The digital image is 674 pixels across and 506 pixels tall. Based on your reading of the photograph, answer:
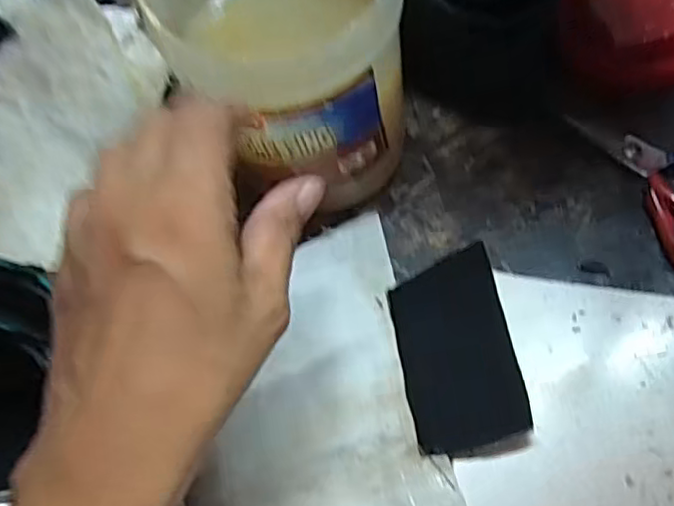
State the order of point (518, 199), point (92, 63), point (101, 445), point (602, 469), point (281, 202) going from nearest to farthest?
point (101, 445), point (281, 202), point (602, 469), point (518, 199), point (92, 63)

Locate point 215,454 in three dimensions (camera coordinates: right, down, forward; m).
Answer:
(-0.061, 0.106, 0.336)

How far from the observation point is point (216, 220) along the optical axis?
0.709ft

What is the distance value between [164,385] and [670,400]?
242mm

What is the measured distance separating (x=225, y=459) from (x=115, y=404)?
0.147 meters

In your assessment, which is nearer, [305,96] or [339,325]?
[305,96]

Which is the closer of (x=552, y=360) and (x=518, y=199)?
(x=552, y=360)

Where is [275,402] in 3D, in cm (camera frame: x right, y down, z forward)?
(-3.2, 8.2, 34.8)

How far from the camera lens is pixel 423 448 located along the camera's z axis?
0.307 metres

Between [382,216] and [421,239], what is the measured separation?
1.13 inches

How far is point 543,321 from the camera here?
0.332m

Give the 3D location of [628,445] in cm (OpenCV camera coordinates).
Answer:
(14.5, 9.6, 29.0)

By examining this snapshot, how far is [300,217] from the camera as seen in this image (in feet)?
0.853

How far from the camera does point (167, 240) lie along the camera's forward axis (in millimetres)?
208

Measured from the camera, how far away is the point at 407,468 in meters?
0.304

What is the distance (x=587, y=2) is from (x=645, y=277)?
0.642 ft

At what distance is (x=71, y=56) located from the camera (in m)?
0.441

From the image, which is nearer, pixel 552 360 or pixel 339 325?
pixel 552 360

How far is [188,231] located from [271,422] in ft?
0.534

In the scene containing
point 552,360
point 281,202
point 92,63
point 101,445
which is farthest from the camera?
point 92,63

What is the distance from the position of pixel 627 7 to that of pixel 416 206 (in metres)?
0.198

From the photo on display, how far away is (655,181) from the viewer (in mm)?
379

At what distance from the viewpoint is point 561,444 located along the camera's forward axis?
0.297 metres
